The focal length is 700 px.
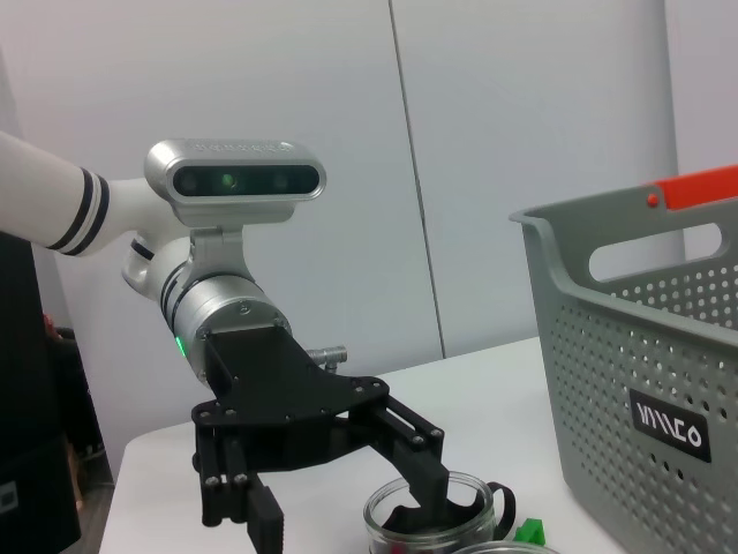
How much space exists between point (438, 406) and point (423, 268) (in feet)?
0.68

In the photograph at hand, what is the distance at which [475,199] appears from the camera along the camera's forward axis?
2.744ft

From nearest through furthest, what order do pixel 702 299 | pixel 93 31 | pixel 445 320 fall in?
1. pixel 702 299
2. pixel 93 31
3. pixel 445 320

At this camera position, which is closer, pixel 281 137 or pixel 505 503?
pixel 505 503

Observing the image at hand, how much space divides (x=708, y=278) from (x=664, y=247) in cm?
38.1

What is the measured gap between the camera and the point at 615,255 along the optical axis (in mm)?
879

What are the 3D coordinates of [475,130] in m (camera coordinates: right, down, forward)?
(0.116, -0.173, 0.819)

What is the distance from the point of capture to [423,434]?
13.60 inches

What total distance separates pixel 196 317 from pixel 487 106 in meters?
0.52

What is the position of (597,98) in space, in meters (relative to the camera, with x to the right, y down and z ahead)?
(0.265, -0.215, 0.841)

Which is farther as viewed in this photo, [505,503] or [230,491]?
[505,503]

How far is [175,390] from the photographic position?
2.638 feet

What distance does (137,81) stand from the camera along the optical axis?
733mm

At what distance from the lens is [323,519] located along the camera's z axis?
515mm

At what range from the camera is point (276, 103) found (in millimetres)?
765

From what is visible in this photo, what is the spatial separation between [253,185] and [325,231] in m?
0.42

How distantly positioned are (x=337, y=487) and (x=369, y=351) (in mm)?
297

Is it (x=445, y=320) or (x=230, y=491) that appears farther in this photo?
(x=445, y=320)

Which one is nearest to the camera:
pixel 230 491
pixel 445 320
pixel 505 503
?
pixel 230 491

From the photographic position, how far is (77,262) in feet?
2.47

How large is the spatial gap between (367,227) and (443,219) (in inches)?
3.66

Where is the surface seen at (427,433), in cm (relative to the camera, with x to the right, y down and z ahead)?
(2.5, 7.6, 34.4)

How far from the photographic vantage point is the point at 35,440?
0.71 metres
